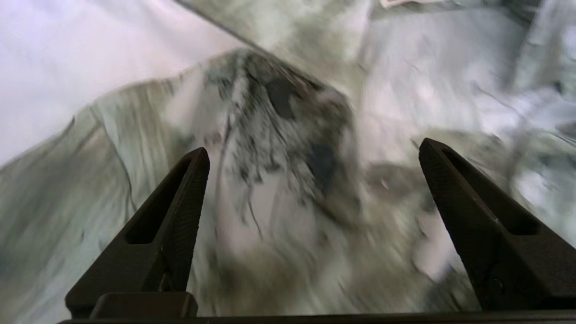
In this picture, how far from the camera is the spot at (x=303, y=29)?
The spot at (x=303, y=29) lies at roughly 190 mm from the camera.

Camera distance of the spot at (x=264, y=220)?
By my estimate, the spot at (x=264, y=220) is 155 mm from the camera.

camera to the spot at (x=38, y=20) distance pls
From the lens, the spot at (x=38, y=20) is about 165 mm away.

